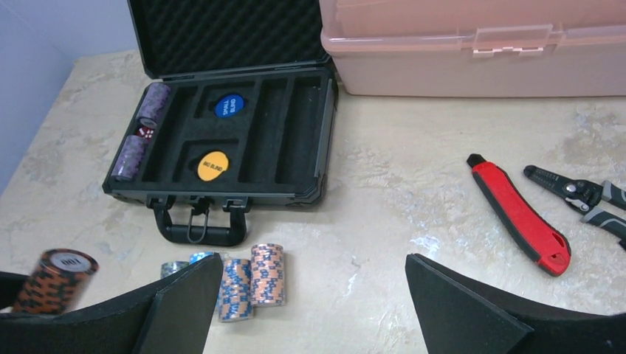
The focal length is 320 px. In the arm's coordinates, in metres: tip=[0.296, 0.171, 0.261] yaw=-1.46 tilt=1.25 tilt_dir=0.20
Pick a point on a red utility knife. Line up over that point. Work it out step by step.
Red utility knife: pixel (544, 243)
Going straight down, the gripper lands at: (373, 317)
Offset right in the picture ≈ 0.185 m
Offset up in the picture ≈ 0.062 m
Picture right, in the arm's axes = (cos(yaw), sin(yaw)) = (cos(-1.46), sin(-1.46)) = (0.111, -0.994)
Picture up, in the arm's axes = (-sin(yaw), cos(yaw)) = (0.994, 0.111)
Move = offset right × picture right + offset up × picture up = 0.185 × (0.111, -0.994) + 0.062 × (0.994, 0.111) = (0.082, -0.177) m
Target = tip + move = (0.296, 0.171) + (0.082, -0.177) = (0.378, -0.006) m
Length of the move = √(0.082² + (-0.177)²) = 0.195 m
Lined up already (within 0.02 m)? 0.195 ≥ 0.02, so no
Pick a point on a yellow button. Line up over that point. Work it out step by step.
Yellow button: pixel (214, 162)
Going straight down, the gripper lands at: (373, 317)
Offset right in the picture ≈ -0.203 m
Offset up in the picture ≈ 0.210 m
Picture right, in the arm's axes = (cos(yaw), sin(yaw)) = (cos(-1.46), sin(-1.46)) = (0.111, -0.994)
Picture up, in the arm's axes = (-sin(yaw), cos(yaw)) = (0.994, 0.111)
Move = offset right × picture right + offset up × picture up = -0.203 × (0.111, -0.994) + 0.210 × (0.994, 0.111) = (0.186, 0.225) m
Target = tip + move = (0.296, 0.171) + (0.186, 0.225) = (0.482, 0.396) m
Length of the move = √(0.186² + 0.225²) = 0.292 m
Lined up already (within 0.02 m)? 0.292 ≥ 0.02, so no
